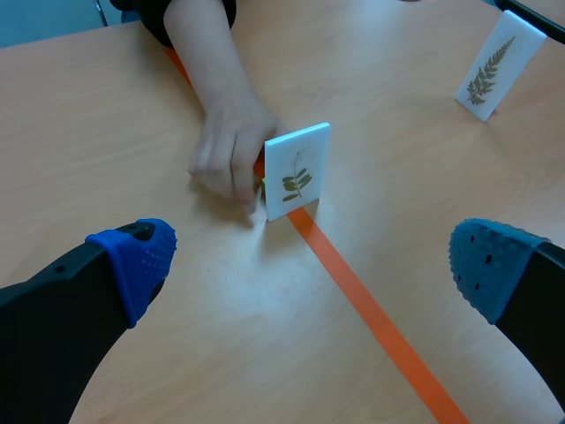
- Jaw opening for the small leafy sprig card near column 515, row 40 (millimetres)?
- 53 millimetres
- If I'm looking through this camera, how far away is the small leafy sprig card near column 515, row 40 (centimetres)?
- 36.9 centimetres
